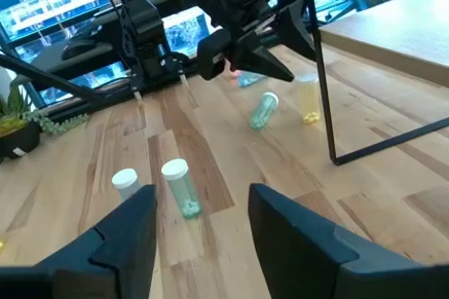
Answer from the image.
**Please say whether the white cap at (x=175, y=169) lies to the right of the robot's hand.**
no

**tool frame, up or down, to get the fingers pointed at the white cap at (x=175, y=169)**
down

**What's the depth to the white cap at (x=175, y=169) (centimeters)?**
33.3 cm

